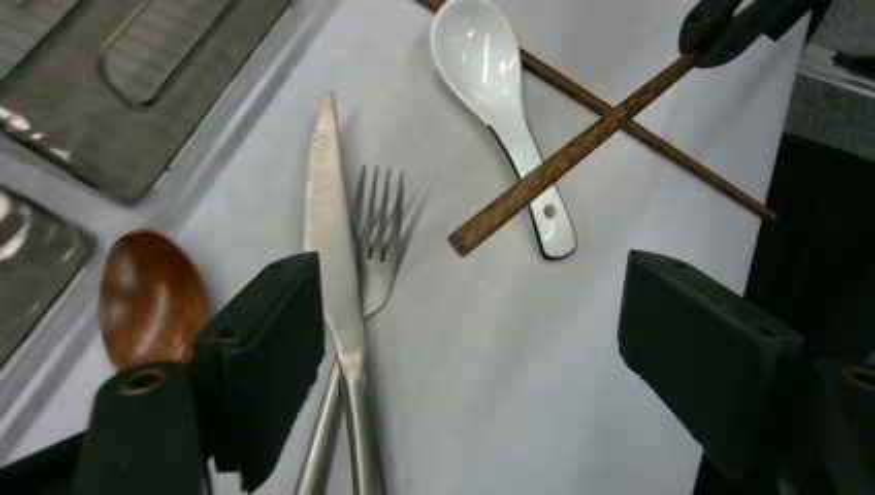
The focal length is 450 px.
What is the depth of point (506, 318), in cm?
19.1
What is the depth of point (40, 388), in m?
0.177
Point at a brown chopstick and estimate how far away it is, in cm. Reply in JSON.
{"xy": [541, 71], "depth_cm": 22.9}
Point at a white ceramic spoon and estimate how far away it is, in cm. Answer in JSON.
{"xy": [475, 50], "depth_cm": 22.3}
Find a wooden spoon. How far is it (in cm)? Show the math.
Position in the image: (153, 293)
Edge pixels: (99, 302), (204, 291)
Span in the image = sqrt((204 - 99)^2 + (302 - 291)^2) = 106 px
Actual span: about 4.0 cm
Depth = focal length * actual span / span in the image = 450 * 4.0 / 106 = 17.0 cm
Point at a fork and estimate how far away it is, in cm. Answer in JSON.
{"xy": [374, 221], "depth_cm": 20.4}
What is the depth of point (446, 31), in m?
0.221
